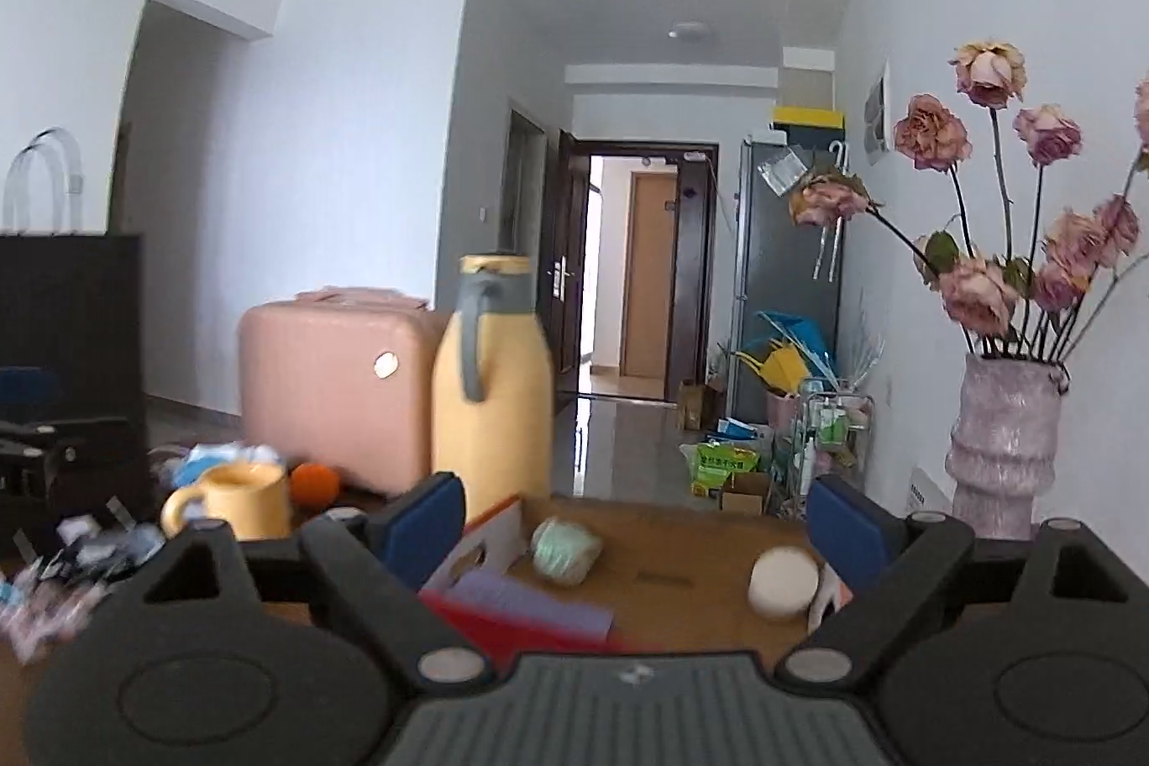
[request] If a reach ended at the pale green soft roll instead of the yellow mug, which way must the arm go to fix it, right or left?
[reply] Left
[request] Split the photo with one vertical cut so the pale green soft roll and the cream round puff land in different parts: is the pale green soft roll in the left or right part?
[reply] Left
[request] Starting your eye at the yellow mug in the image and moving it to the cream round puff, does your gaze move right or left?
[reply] Right
